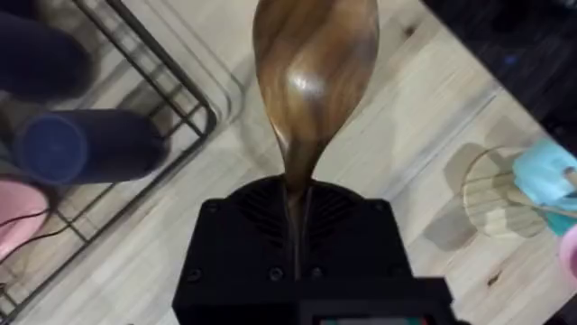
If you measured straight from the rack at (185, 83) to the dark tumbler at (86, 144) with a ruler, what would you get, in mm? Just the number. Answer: 82
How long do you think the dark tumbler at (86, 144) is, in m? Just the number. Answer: 0.121
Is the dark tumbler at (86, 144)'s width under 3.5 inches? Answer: Yes
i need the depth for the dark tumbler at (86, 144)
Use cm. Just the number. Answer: 23.1
